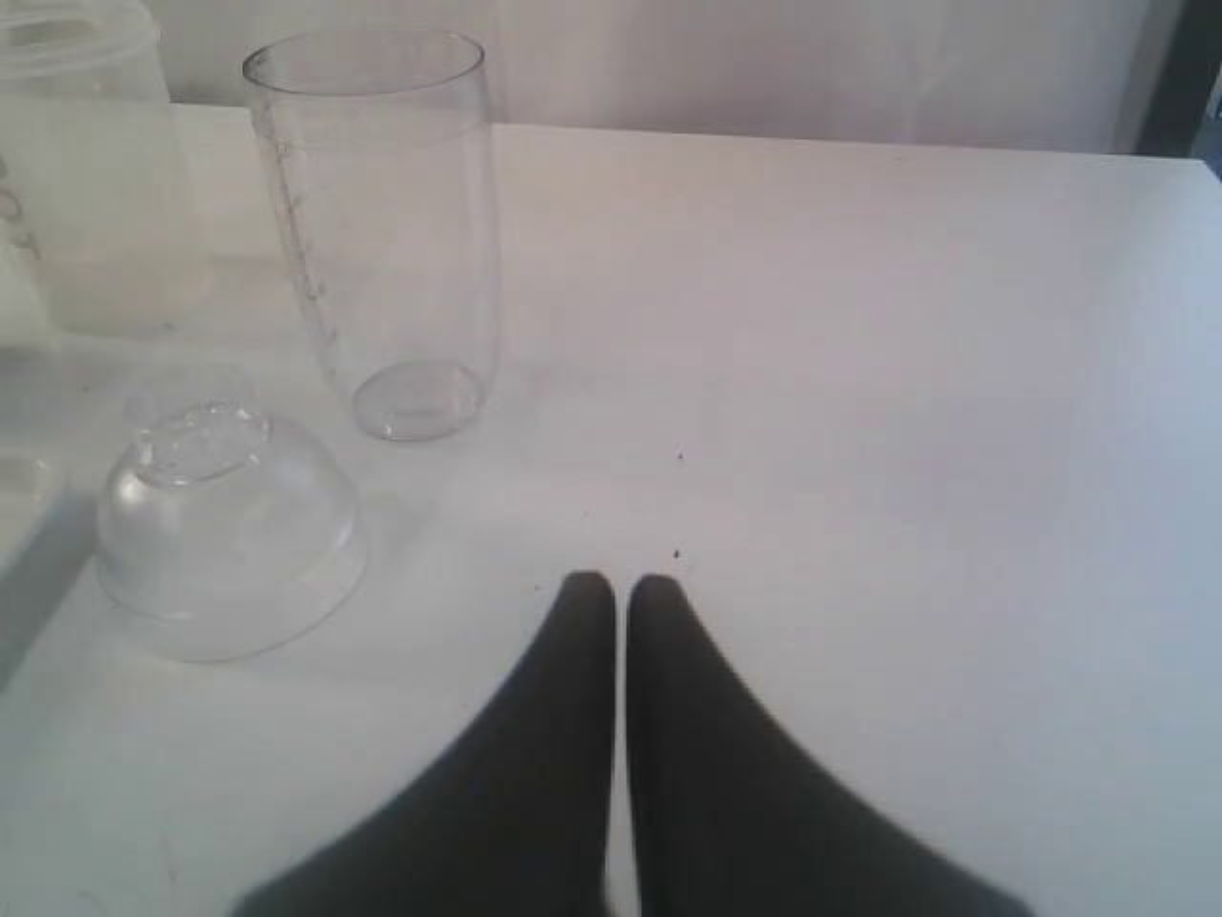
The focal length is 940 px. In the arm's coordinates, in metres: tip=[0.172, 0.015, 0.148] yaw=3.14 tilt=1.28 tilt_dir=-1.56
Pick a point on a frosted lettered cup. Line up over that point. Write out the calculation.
Frosted lettered cup: pixel (86, 161)
Spot straight below the gripper: below the picture
Offset right in the picture ≈ -0.241 m
Offset up in the picture ≈ 0.348 m
Picture right, in the arm's axes = (cos(yaw), sin(yaw)) = (cos(3.14), sin(3.14)) = (-1.000, 0.002)
Picture up, in the arm's axes = (-sin(yaw), cos(yaw)) = (-0.002, -1.000)
Move = offset right × picture right + offset up × picture up = -0.241 × (-1.000, 0.002) + 0.348 × (-0.002, -1.000) = (0.240, -0.348) m
Target = tip + move = (0.172, 0.015) + (0.240, -0.348) = (0.412, -0.333) m
Length of the move = √(0.240² + (-0.348)²) = 0.423 m
Lined up to begin with (within 0.02 m)? 0.423 ≥ 0.02, so no
